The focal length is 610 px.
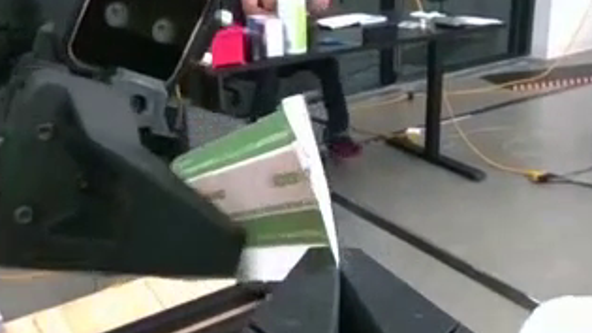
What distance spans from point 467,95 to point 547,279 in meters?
2.453

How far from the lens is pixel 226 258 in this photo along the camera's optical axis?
0.143m

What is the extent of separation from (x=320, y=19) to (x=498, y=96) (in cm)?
225.8

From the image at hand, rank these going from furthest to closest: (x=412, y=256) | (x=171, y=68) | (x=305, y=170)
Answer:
(x=412, y=256), (x=171, y=68), (x=305, y=170)

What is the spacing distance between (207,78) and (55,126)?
230.5 centimetres

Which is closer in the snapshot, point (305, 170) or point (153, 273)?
point (305, 170)

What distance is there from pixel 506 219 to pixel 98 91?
9.018 ft

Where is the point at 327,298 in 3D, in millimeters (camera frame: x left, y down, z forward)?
(-4, 18, 83)

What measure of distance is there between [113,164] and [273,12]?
7.577 feet

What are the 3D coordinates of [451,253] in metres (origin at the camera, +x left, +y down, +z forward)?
(-0.630, 0.350, 2.476)

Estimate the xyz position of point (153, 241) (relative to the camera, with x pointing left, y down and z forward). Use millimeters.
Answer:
(36, 19, 155)

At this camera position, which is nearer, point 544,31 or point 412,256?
point 412,256

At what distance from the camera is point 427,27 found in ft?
9.433

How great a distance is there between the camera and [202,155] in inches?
6.11

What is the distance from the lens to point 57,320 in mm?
689

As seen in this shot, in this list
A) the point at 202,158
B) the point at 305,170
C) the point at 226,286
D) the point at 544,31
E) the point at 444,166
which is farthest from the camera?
the point at 544,31

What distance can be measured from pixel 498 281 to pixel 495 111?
6.857 feet

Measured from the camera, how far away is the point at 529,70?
5.067 m

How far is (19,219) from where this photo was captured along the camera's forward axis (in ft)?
0.558

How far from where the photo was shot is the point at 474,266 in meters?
2.381

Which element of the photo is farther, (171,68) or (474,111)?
(474,111)

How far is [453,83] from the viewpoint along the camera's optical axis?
4814 mm

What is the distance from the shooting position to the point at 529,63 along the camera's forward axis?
5237mm
